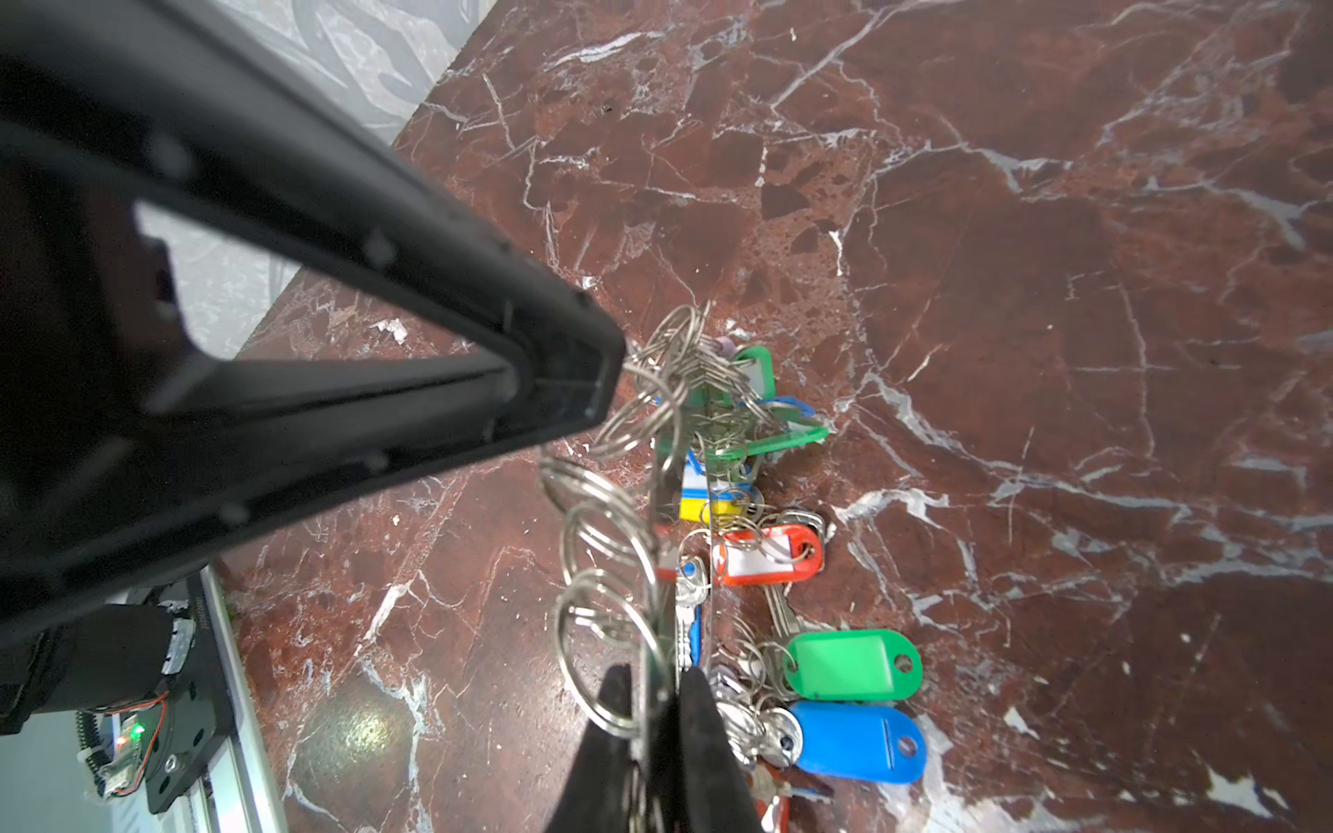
Estimate depth: the blue tag seen at (x=863, y=741).

163 mm

How long is the blue tag seen at (x=863, y=741), measured along its longest visible side?

41 mm

